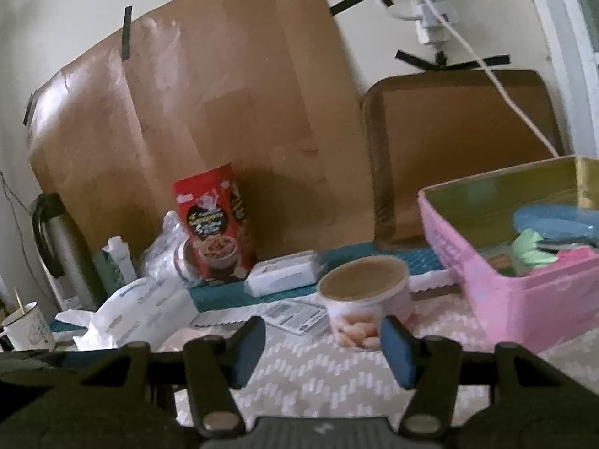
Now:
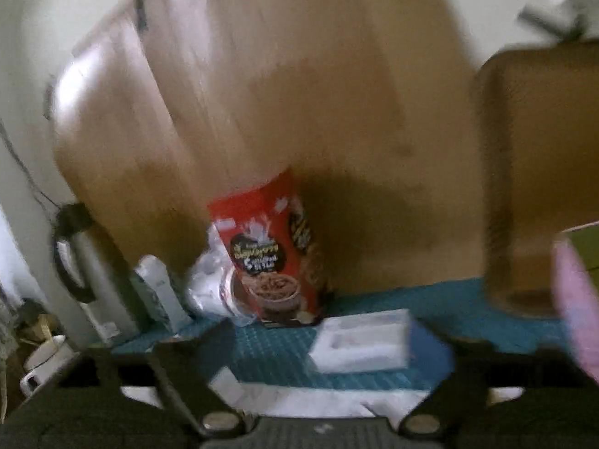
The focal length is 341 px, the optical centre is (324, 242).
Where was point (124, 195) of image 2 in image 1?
[90, 192]
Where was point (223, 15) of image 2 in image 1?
[190, 52]
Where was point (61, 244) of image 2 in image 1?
[40, 225]
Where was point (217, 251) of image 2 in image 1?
[170, 233]
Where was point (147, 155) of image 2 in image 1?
[116, 158]
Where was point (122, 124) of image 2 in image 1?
[98, 131]
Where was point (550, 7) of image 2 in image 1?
[417, 47]
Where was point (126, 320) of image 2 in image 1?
[87, 296]
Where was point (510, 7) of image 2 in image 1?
[388, 51]
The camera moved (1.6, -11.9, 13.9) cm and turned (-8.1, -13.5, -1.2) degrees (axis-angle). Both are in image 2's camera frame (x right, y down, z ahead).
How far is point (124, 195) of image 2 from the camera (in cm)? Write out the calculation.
Same point in image 1: (90, 192)
Lens distortion: too large to triangulate
Depth ≈ 53.1 cm
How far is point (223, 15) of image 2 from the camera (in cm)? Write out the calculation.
Same point in image 1: (190, 52)
Lens distortion: too large to triangulate
Depth ≈ 34.0 cm
